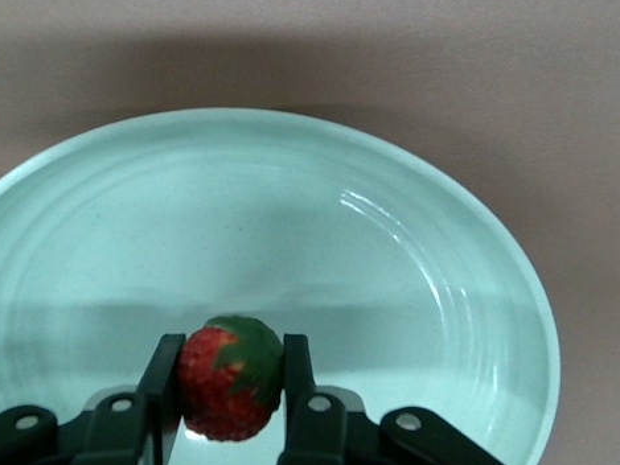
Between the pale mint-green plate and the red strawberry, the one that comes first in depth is the red strawberry.
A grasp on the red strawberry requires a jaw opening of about 0.028 metres.
